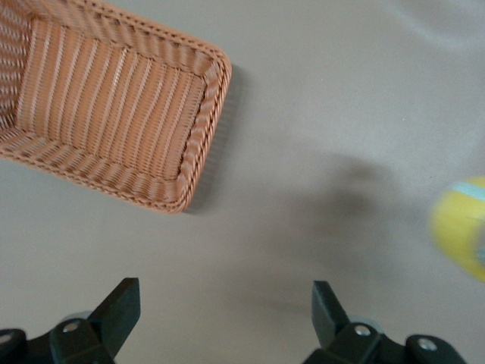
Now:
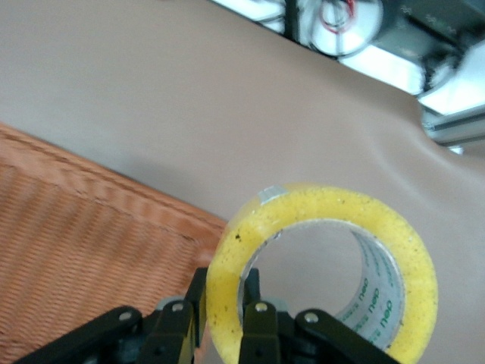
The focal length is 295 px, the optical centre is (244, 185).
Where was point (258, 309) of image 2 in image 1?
on the gripper
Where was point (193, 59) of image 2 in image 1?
out of view
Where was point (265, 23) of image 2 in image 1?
out of view
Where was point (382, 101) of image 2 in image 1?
out of view
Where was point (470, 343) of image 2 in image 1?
[462, 170]
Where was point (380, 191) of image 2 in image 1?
[371, 27]
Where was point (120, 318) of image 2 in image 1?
on the gripper
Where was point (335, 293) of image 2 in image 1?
[326, 123]
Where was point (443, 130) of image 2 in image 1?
out of view
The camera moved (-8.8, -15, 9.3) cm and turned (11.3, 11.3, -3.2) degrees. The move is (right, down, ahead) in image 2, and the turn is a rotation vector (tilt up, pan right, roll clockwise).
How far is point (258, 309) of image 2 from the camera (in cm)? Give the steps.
In image 1: it moves with the camera, so can't triangulate
Depth by eye ≈ 12.1 cm
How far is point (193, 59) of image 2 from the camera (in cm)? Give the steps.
In image 1: out of view, so can't triangulate
Depth by eye ≈ 37.8 cm
